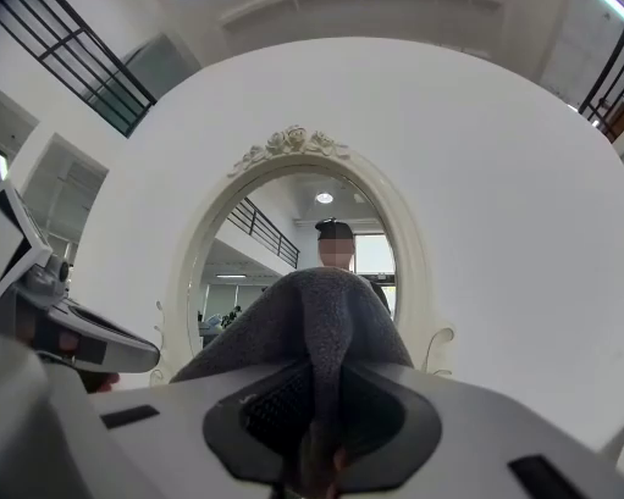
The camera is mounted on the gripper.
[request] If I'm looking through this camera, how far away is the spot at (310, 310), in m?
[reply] 0.097 m.
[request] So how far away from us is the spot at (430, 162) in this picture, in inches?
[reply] Looks like 12.1 in.
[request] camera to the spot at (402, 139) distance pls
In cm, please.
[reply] Estimated at 34.2 cm.
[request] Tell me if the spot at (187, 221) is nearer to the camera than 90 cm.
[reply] Yes.
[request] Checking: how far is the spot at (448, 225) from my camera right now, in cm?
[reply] Depth: 25.7 cm.
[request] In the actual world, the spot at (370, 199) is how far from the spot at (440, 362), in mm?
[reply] Roughly 298 mm.
